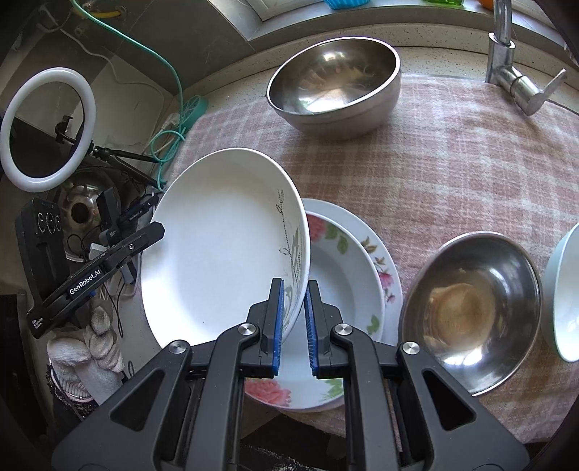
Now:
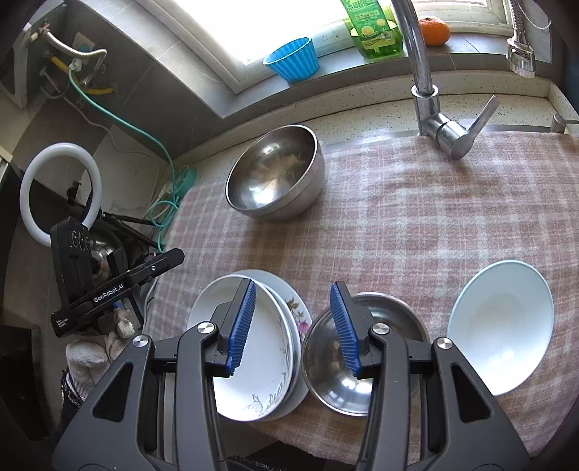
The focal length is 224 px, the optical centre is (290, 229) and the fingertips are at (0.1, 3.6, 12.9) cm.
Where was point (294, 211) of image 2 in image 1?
[357, 129]
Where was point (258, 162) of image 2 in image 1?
[312, 68]
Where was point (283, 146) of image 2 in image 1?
[347, 57]
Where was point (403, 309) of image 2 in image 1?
[516, 251]
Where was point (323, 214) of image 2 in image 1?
[394, 139]
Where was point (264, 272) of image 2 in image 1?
[319, 201]
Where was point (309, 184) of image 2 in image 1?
[384, 99]
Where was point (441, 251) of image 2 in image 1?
[525, 202]
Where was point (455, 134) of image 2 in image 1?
[530, 90]
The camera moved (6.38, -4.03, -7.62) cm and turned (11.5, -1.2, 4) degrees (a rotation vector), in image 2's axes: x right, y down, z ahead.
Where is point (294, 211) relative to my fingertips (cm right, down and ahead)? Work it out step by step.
In image 1: (357, 129)
Lens distortion: too large to triangulate
Depth by eye ≈ 27.2 cm
Right of the camera = (x - centre x) * depth / focal length = (294 - 290) * 27.2 / 224 = 0.5 cm
Down from the camera = (y - centre y) * depth / focal length = (211 - 229) * 27.2 / 224 = -2.2 cm
From the fingertips = (right, down, depth) - fingertips = (0.5, -2.2, 27.2) - (0.1, 3.6, 12.9) = (0.4, -5.8, 14.3) cm
Between the fingers? no
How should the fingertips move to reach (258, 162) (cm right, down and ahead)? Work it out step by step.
In image 1: (312, 68)
Lens distortion: noticeable, but triangulation still works here
With the camera's turn undone = (312, 68) rotated by (-11.5, 1.2, -4) degrees = (305, 127)
Parallax in x = 305 - 258 = 47 px
Pixels from centre = 305 - 290 = 15 px
Depth = (focal length * move right - pixels from centre * move ahead) / parallax = (224 * 6.38 - 15 * (-7.62)) / 47 = (1429.12 - (-114.3)) / 47 = 1543.42 / 47 = 32.8 cm
Right of the camera ≈ -5.0 cm
Down from the camera ≈ -10.3 cm
From the fingertips = (right, down, depth) - fingertips = (-5.0, -10.3, 32.8) - (0.1, 3.6, 12.9) = (-5.1, -13.9, 19.9) cm
Between the fingers? no
